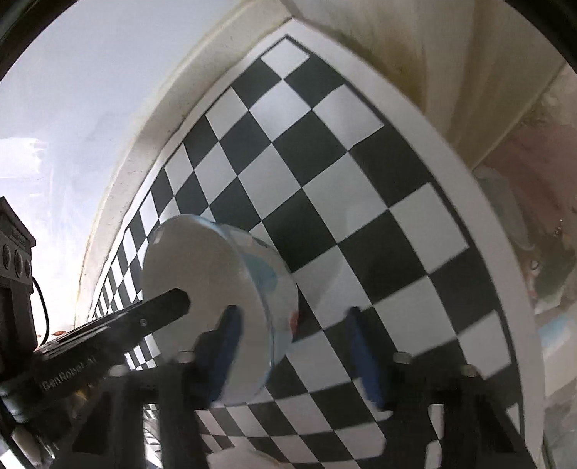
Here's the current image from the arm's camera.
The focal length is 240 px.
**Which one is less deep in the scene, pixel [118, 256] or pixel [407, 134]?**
pixel [407, 134]

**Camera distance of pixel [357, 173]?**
15.3 centimeters

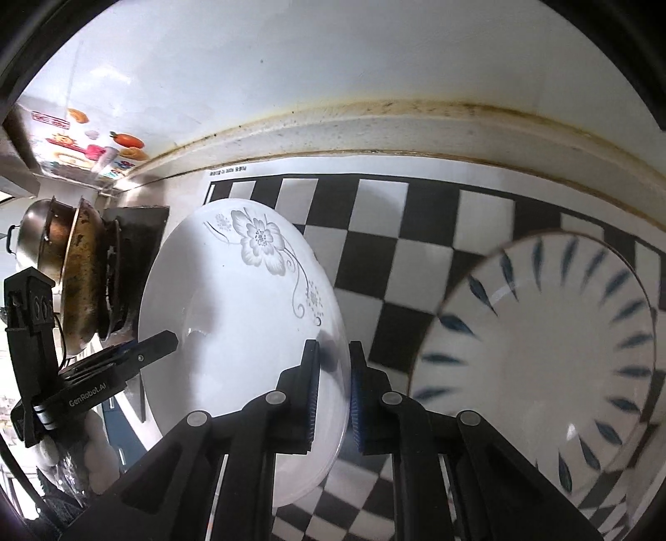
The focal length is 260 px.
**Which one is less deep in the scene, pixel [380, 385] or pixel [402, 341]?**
pixel [380, 385]

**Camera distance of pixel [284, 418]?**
7.2 centimeters

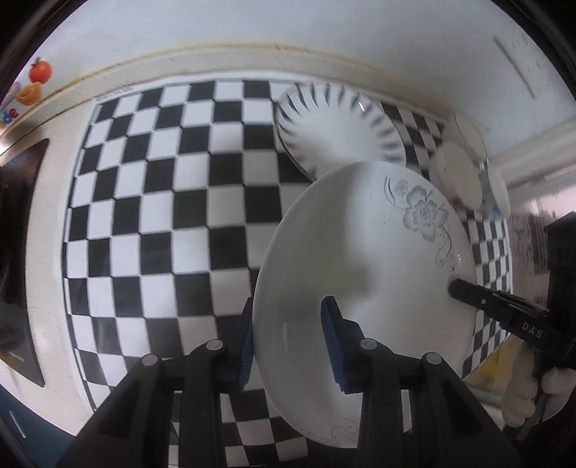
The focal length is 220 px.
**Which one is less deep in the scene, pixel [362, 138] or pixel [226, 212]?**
pixel [226, 212]

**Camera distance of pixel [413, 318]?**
16.0 centimeters

